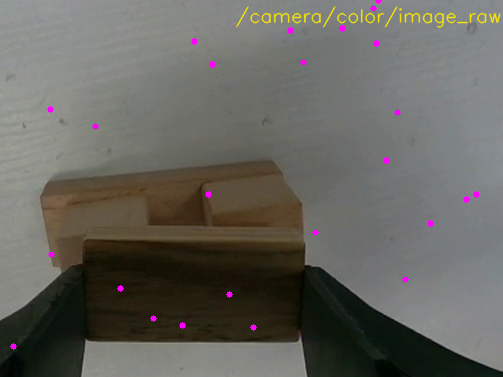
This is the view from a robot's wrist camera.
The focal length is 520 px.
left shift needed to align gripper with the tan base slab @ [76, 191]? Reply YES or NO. YES.
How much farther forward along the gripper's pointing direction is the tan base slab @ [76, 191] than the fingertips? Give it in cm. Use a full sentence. Along the gripper's pointing direction, the tan base slab @ [76, 191] lies ahead of the fingertips by 3.9 cm.
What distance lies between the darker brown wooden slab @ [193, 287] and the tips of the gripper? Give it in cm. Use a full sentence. The straight-line distance between the gripper tips and the darker brown wooden slab @ [193, 287] is 1.8 cm.
